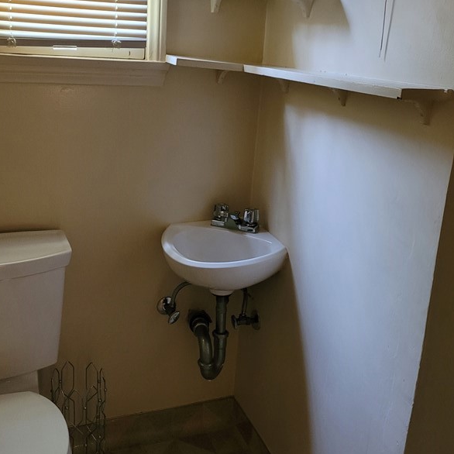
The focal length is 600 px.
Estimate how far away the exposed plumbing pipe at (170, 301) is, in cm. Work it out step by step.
Endpoints: (159, 313), (190, 285)
Actual size ~ 12.9 cm
Size in pixels = sqrt((190 - 159)**2 + (313 - 285)**2) = 42 px
Distance from the camera = focal length * actual size / size in pixels = 600 * 12.9 / 42 = 184.3 cm
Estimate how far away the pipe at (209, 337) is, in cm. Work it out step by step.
Endpoints: (215, 295), (214, 379)
Actual size ~ 26.6 cm
Size in pixels = sqrt((215 - 214)**2 + (379 - 295)**2) = 84 px
Distance from the camera = focal length * actual size / size in pixels = 600 * 26.6 / 84 = 190.0 cm
